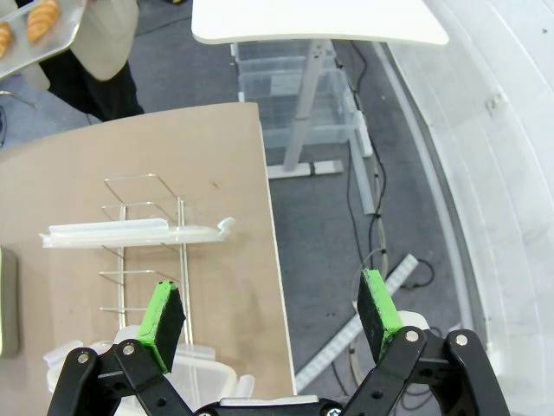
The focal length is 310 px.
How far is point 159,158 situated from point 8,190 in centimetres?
30.8

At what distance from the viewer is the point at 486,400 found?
60mm

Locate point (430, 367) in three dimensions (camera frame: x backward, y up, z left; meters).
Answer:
(-0.085, -0.049, -0.049)

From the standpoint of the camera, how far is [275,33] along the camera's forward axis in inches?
21.42

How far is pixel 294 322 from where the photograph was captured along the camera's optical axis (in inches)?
48.67

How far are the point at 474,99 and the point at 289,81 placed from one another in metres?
0.900

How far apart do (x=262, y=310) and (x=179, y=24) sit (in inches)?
78.30

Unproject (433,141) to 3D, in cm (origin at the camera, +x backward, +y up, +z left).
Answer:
(-151.6, 39.1, -83.8)

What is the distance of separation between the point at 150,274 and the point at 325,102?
1.425 meters

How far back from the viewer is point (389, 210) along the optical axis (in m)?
1.419

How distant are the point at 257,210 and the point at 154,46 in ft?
5.719

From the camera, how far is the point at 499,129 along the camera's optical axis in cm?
100.2

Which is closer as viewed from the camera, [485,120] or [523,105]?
[523,105]

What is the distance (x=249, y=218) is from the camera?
1.380ft

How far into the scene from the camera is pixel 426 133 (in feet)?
5.091

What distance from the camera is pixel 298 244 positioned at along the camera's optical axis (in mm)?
1343

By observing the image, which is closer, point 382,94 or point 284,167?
point 284,167

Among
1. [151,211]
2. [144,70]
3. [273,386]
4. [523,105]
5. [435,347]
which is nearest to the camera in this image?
[435,347]

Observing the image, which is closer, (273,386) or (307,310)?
(273,386)

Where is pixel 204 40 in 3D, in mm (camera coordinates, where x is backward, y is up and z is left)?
(-542, 341, 141)

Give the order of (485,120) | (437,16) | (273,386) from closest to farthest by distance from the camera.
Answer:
(273,386), (485,120), (437,16)

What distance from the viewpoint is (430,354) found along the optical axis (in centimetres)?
8.6

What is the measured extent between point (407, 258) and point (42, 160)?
1380 mm
